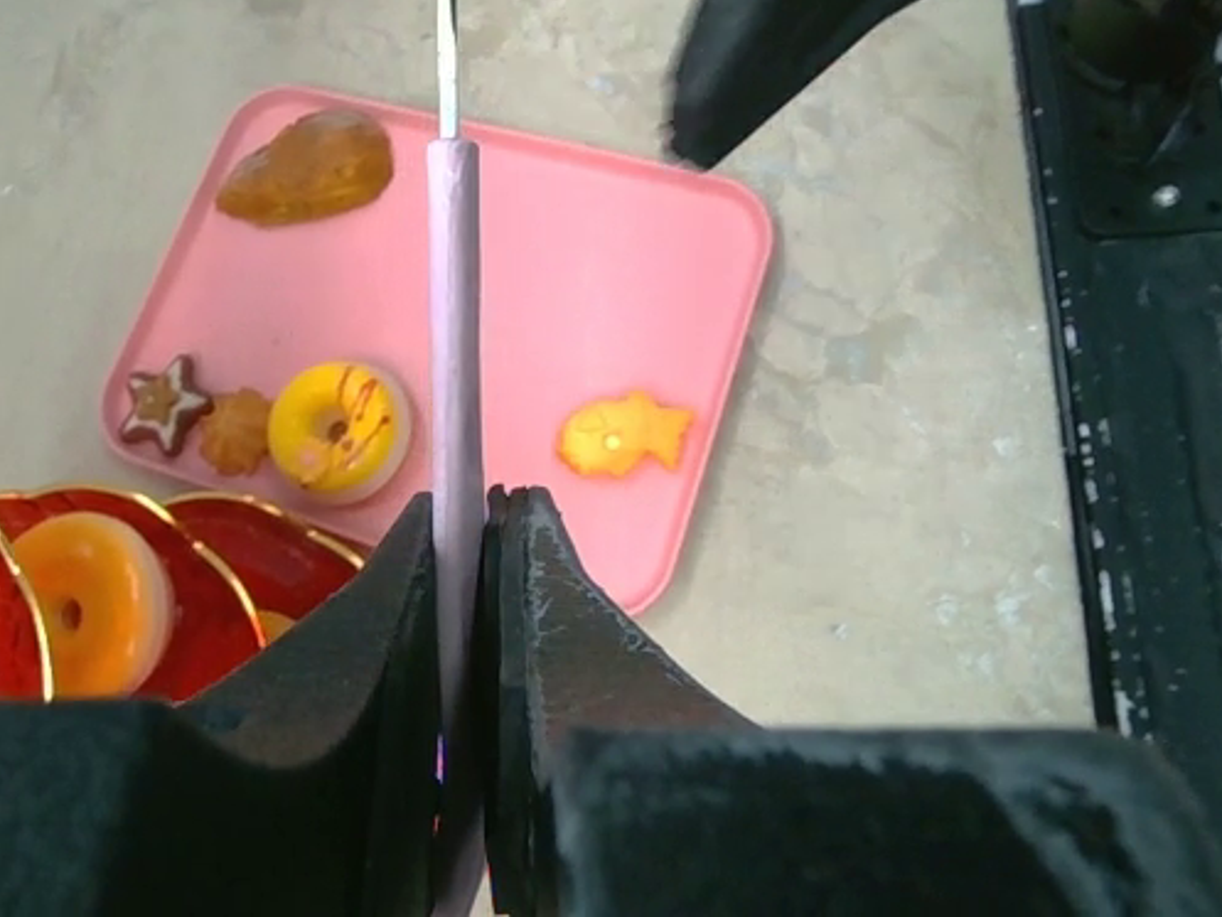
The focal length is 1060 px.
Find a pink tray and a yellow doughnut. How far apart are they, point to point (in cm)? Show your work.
Pink tray: pixel (623, 239), depth ~ 52.6 cm
Yellow doughnut: pixel (340, 411), depth ~ 50.8 cm
Difference in the image plane ~ 16.1 cm
Depth difference = 52.6 - 50.8 = 1.8 cm
Total distance = sqrt(difference in the image plane**2 + depth difference**2) = sqrt(16.1**2 + 1.8**2) = 16.2 cm
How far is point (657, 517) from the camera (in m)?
0.476
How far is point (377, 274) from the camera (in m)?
0.546
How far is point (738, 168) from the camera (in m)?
0.528
